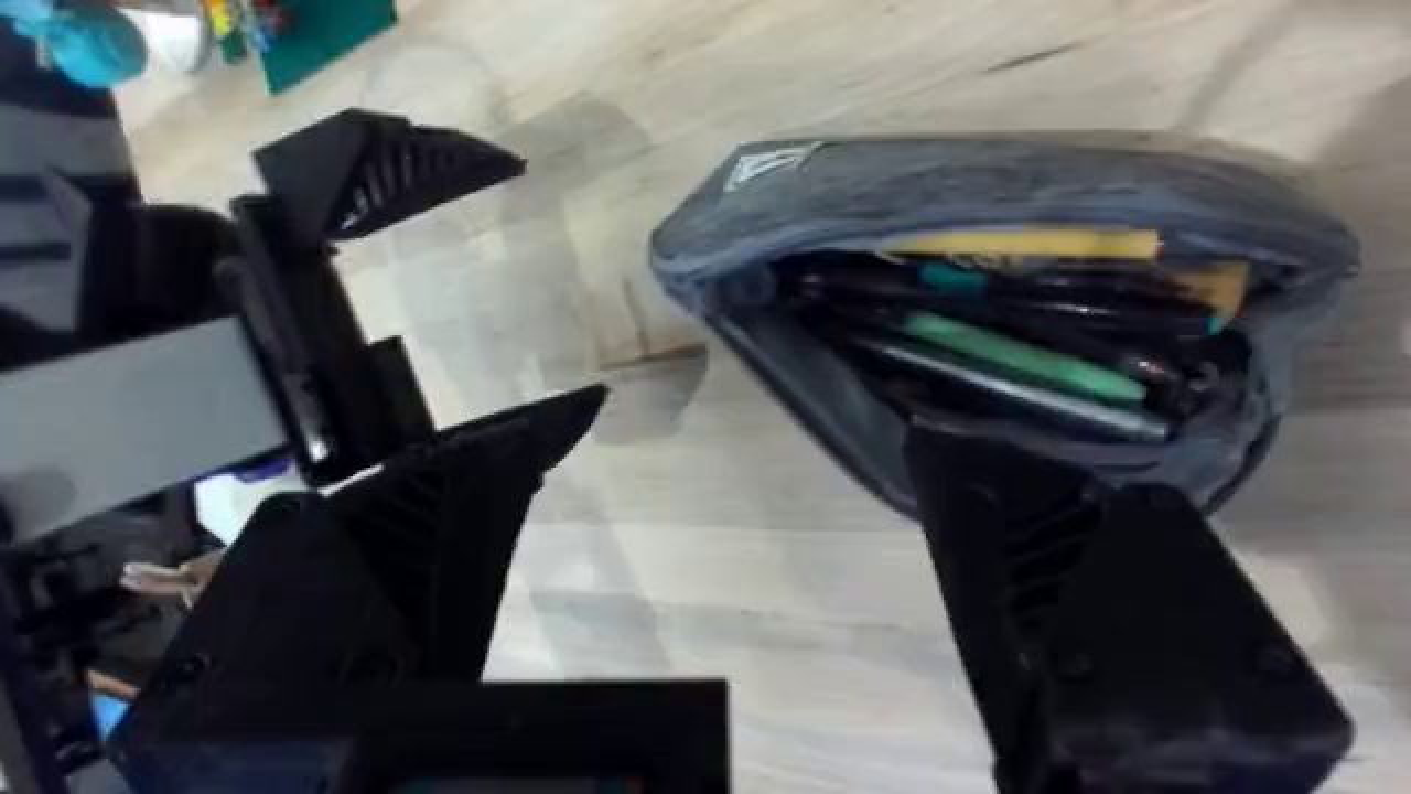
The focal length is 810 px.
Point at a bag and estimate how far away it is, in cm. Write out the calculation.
Pixel: (801, 197)
Endpoints: (711, 327), (1312, 327)
Span in pixels = 1312 - 711 = 601 px
Physical span ~ 18.1 cm
Depth = focal length * physical span / span in pixels = 810 * 18.1 / 601 = 24.4 cm
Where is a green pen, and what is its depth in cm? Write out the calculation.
Pixel: (1085, 378)
Endpoints: (901, 317), (1143, 398)
Span in pixels = sqrt((1143 - 901)**2 + (398 - 317)**2) = 255 px
Physical span ~ 8.4 cm
Depth = focal length * physical span / span in pixels = 810 * 8.4 / 255 = 26.7 cm
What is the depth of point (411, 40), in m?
0.484
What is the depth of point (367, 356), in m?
0.361
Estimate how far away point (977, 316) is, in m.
0.284
